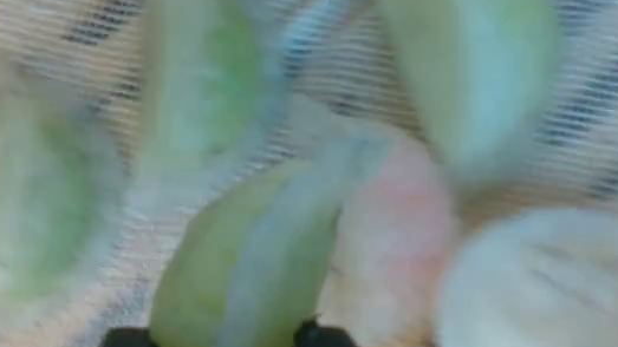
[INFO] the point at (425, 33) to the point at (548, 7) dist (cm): 1.9
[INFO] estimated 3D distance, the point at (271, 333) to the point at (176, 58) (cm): 6.5
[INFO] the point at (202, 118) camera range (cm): 17.1
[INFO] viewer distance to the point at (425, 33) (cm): 17.3
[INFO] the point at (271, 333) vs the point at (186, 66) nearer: point at (271, 333)
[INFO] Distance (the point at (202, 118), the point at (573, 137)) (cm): 6.2
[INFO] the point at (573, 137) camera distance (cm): 18.4
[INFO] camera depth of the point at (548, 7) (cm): 17.2
